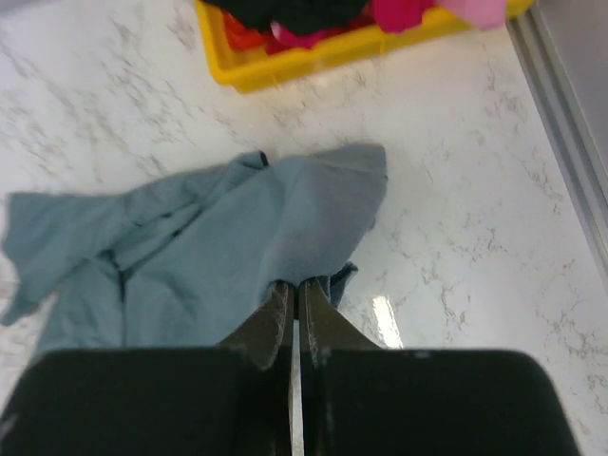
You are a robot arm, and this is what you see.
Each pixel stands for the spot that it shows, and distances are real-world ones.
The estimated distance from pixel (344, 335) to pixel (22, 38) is 63.1 centimeters.
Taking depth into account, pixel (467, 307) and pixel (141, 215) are 35.6 centimeters apart.
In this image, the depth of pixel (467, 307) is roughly 39.0 centimeters.
